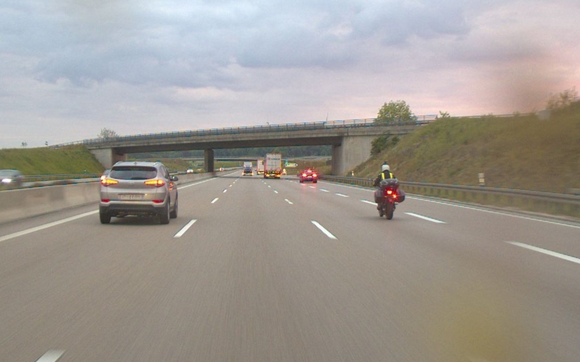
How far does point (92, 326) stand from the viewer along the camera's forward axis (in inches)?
327

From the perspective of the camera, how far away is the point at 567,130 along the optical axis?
163 feet

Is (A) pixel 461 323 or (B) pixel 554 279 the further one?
(B) pixel 554 279

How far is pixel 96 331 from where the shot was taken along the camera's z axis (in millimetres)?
8034

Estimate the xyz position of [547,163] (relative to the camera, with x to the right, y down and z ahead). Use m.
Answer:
(13.85, -0.90, 44.80)

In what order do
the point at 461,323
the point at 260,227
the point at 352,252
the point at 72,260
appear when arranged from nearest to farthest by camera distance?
the point at 461,323, the point at 72,260, the point at 352,252, the point at 260,227

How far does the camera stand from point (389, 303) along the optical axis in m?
9.97

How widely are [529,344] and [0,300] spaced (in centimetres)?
606

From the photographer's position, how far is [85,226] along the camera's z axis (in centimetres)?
2273

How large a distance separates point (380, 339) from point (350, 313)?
1454 mm

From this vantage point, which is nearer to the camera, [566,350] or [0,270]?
[566,350]

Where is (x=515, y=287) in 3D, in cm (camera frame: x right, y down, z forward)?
(311, 139, 1148)

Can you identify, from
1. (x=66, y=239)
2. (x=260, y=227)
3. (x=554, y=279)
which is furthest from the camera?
(x=260, y=227)

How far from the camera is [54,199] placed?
1085 inches

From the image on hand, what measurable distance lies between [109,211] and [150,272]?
7086 mm

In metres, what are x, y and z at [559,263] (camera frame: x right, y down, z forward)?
(4.68, 1.37, 14.51)

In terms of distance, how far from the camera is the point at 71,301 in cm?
985

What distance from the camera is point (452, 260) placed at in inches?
581

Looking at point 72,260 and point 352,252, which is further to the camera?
point 352,252

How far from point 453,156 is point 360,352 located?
214 ft

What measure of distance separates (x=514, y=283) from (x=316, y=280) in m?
2.82

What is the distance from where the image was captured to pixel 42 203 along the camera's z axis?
25.9 metres

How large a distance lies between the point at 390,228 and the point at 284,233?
3.82 m
